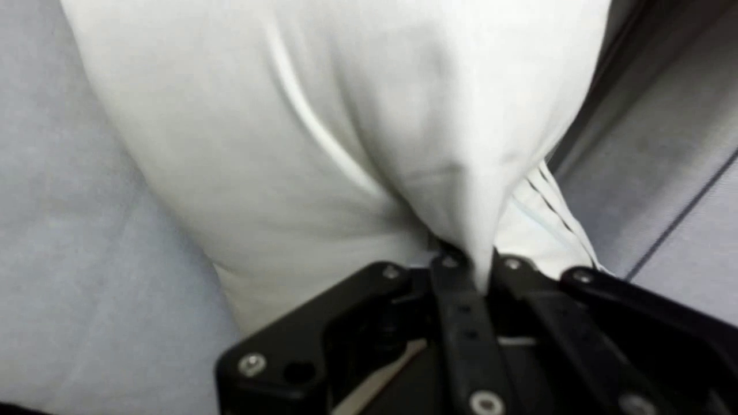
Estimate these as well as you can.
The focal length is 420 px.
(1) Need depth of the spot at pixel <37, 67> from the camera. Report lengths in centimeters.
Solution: 28.9 centimeters
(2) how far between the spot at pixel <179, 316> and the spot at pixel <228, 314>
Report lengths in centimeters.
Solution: 4.2 centimeters
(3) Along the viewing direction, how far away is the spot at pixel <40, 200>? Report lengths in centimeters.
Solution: 32.5 centimeters
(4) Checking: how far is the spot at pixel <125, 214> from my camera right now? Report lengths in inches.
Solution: 13.3 inches
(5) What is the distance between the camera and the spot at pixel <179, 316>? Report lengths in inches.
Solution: 14.9 inches
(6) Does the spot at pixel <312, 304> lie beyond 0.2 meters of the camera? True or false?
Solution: false
